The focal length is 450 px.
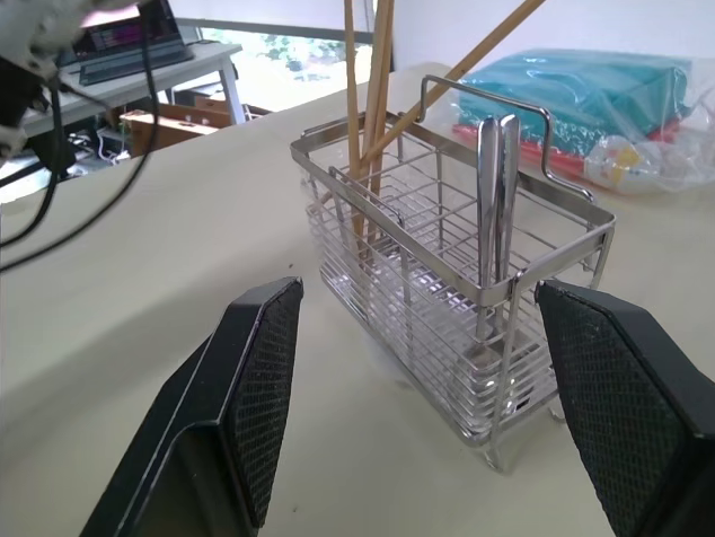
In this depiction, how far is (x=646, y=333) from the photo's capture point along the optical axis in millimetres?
71

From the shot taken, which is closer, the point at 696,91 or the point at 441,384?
the point at 441,384

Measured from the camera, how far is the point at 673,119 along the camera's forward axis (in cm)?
50.1

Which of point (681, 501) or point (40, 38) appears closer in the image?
point (681, 501)

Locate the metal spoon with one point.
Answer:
(491, 190)

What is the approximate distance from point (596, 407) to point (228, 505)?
62 millimetres

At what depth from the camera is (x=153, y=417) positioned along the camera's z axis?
59 millimetres

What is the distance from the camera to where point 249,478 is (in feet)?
0.210

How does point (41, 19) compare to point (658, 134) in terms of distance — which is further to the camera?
point (658, 134)

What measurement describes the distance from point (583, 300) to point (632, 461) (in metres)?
0.029

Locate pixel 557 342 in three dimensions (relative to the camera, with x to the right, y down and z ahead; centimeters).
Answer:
(4.2, 1.6, 9.3)

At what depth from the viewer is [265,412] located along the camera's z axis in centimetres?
7.2

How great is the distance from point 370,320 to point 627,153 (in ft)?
1.147

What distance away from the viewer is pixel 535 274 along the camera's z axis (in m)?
0.187

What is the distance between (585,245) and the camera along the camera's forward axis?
0.649 ft

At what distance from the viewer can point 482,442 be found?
258 millimetres

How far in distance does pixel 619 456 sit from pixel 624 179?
0.482 meters

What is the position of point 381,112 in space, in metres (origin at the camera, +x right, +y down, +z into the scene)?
(0.018, -0.115, 0.326)
